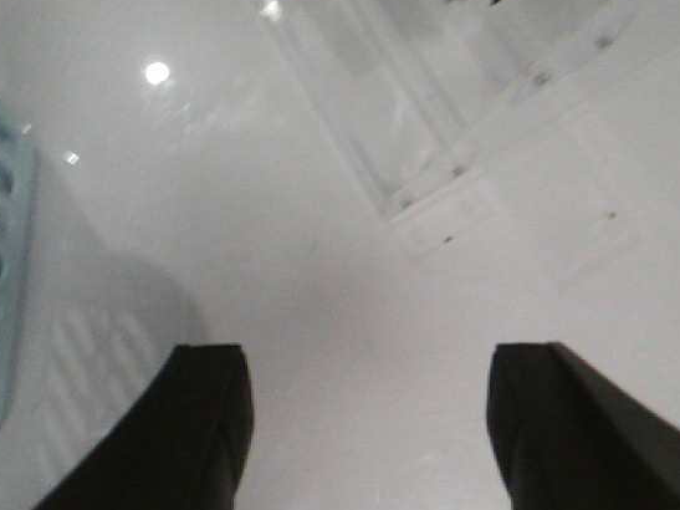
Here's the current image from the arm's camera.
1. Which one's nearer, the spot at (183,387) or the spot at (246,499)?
spot at (183,387)
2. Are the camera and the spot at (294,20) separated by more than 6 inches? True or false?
true
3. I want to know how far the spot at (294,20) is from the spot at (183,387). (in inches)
11.4
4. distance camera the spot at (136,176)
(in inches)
12.8
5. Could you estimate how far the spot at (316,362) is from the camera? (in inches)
12.1
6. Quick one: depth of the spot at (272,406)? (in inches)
11.9
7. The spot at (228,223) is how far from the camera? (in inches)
12.6
